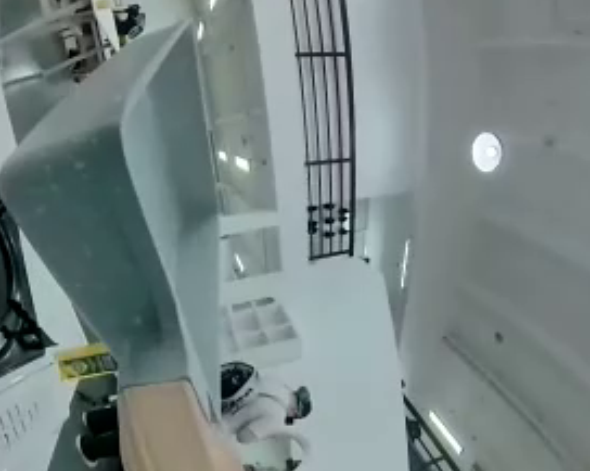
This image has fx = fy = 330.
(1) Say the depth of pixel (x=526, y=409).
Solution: Approx. 4.09 metres
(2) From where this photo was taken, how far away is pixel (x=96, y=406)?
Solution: Approx. 1.82 metres
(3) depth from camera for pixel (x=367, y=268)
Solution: Approx. 4.86 metres
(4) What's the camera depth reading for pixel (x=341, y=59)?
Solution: Approx. 4.41 metres
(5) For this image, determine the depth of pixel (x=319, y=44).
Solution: Approx. 4.24 metres
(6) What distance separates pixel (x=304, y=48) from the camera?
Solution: Approx. 4.22 metres
